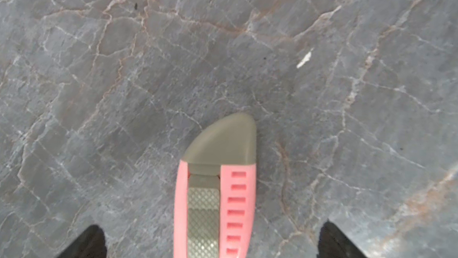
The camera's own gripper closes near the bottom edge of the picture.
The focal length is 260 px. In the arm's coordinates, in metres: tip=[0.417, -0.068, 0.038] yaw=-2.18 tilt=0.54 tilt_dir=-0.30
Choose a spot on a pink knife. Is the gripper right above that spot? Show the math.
Pink knife: at (215, 197)
Where the gripper would land: (213, 227)
Error right in the image ~ 0.001 m
Error up in the image ~ 0.012 m
Image right, in the arm's axes = (cos(yaw), sin(yaw)) = (cos(-2.18), sin(-2.18)) = (-0.572, -0.820)
Image up, in the arm's axes = (-sin(yaw), cos(yaw)) = (0.820, -0.572)
Move = error right * image right + error up * image up = 0.001 * (-0.572, -0.820) + 0.012 * (0.820, -0.572) = (0.009, -0.008) m
Target = tip + move = (0.417, -0.068) + (0.009, -0.008) = (0.426, -0.076) m
Distance to move = sqrt(0.009**2 + (-0.008)**2) = 0.012 m
Lined up (within 0.02 m)? 0.012 < 0.02, so yes
